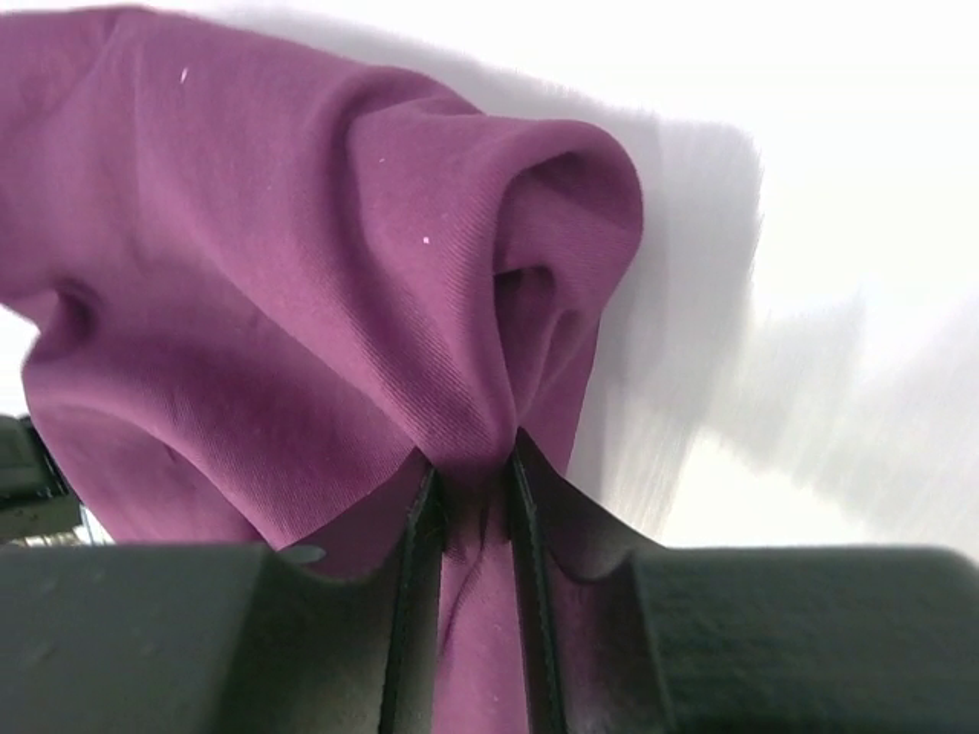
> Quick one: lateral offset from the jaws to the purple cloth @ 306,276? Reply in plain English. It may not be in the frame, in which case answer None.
Laterally, the purple cloth @ 306,276 lies away from the gripper tips by 3.9 cm to the left.
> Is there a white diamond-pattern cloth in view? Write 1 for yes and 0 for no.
0
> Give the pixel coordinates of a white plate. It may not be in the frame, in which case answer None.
None
